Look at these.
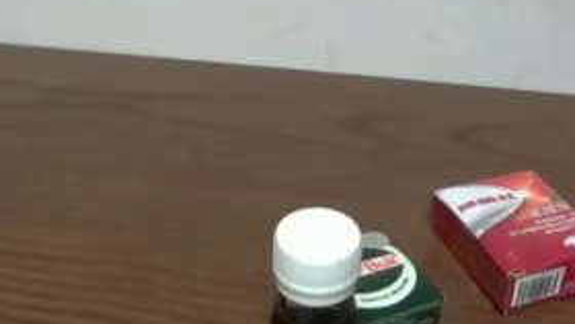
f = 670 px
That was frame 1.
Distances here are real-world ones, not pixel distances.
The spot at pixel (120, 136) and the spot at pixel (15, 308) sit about 18.6 cm from each other.
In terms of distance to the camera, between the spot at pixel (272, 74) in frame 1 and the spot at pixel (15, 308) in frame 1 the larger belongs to the spot at pixel (272, 74) in frame 1.
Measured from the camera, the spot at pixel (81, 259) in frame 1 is 38.5 cm away.
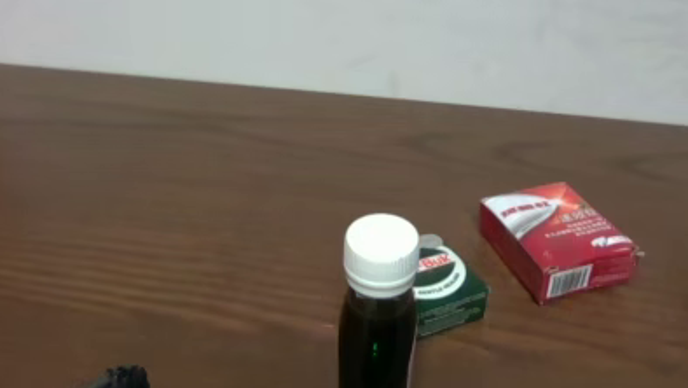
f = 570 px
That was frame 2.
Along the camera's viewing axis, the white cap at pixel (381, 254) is 21.1 cm out.
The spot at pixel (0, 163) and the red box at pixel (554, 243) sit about 44.0 cm from each other.
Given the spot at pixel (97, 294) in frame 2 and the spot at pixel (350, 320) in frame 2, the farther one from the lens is the spot at pixel (97, 294) in frame 2.
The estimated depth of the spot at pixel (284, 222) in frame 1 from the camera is 22.2 cm.
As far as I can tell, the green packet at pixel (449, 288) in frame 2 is 31.9 cm from the camera.
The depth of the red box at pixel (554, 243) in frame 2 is 34.4 cm.
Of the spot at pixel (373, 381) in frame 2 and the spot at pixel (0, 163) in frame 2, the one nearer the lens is the spot at pixel (373, 381) in frame 2.
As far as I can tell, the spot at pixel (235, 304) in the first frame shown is 35.3 cm from the camera.
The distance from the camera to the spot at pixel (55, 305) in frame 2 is 35.1 cm.
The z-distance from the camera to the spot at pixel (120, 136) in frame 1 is 51.0 cm.
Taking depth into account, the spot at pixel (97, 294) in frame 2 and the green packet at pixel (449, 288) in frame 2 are 21.1 cm apart.
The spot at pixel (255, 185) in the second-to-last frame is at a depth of 45.3 cm.
